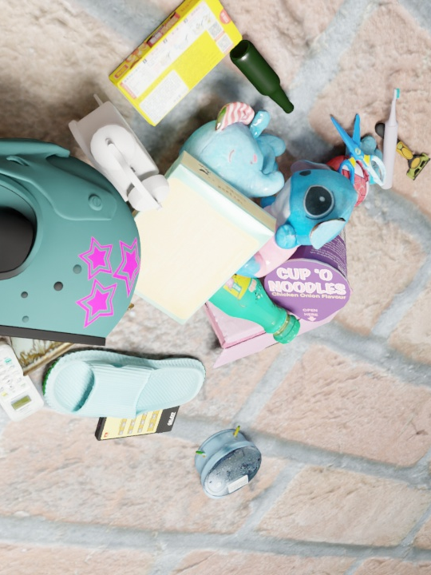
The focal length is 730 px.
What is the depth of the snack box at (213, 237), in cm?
91.0
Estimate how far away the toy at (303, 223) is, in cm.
96.4
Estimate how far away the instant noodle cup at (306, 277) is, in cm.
107.2
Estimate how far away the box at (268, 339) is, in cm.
114.6
